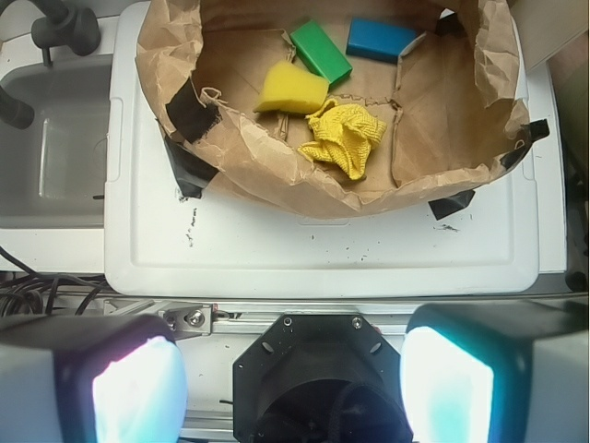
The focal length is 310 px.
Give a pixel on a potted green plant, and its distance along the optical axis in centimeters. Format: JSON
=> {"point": null, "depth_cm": null}
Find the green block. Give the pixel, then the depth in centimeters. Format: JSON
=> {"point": [319, 51], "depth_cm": 27.8}
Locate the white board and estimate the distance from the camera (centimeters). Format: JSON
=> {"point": [323, 240], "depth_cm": 28.4}
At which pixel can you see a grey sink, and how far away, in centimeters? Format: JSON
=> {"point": [55, 158], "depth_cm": 36.2}
